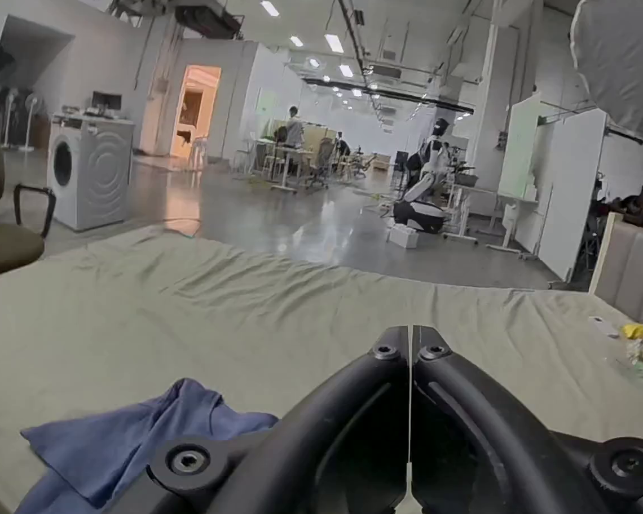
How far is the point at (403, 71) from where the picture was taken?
6.9 m

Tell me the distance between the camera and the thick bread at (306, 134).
thick bread not visible

